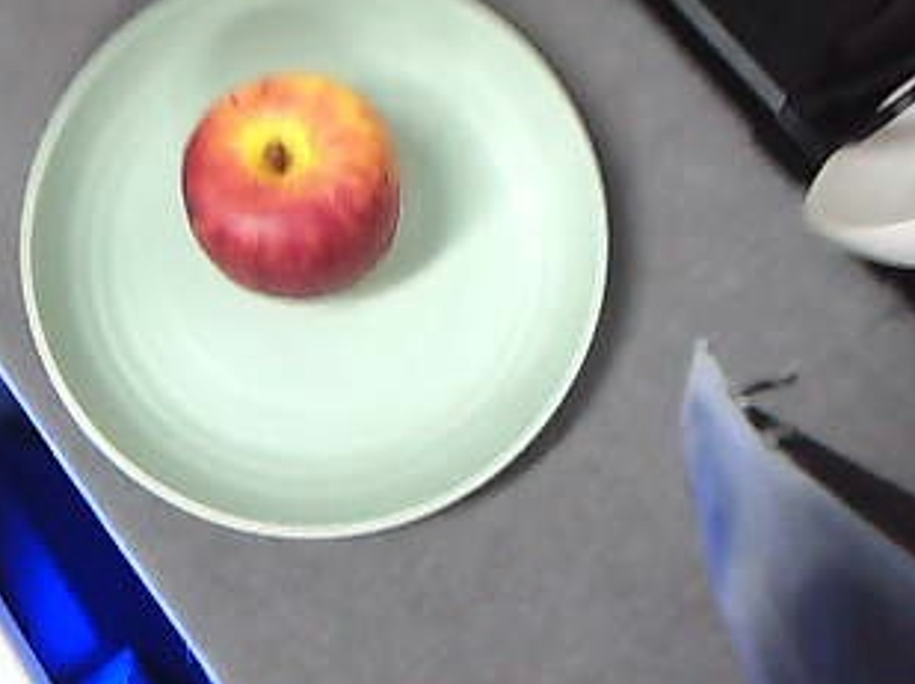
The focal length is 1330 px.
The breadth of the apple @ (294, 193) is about 68 mm.
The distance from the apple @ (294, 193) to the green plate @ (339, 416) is 90 mm.
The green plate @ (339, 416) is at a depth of 455 mm.
